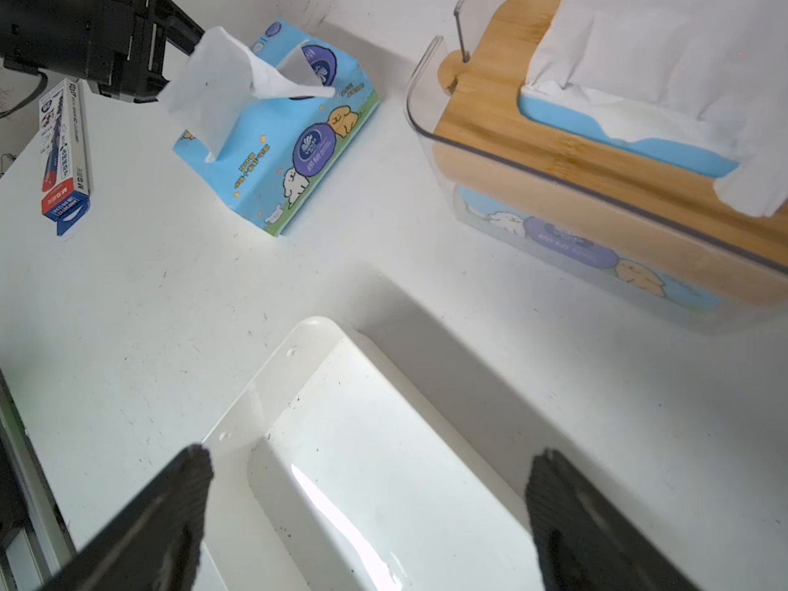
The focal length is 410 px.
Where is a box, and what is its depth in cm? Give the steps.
Pixel: (290, 137)
Endpoints: (220, 197), (337, 49)
Apparent size = sqrt((337 - 220)^2 + (197 - 49)^2) = 189 px
Actual size: about 13.1 cm
Depth = focal length * actual size / apparent size = 410 * 13.1 / 189 = 28.4 cm
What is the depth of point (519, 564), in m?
0.212
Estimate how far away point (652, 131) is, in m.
0.194
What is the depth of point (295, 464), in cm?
27.0
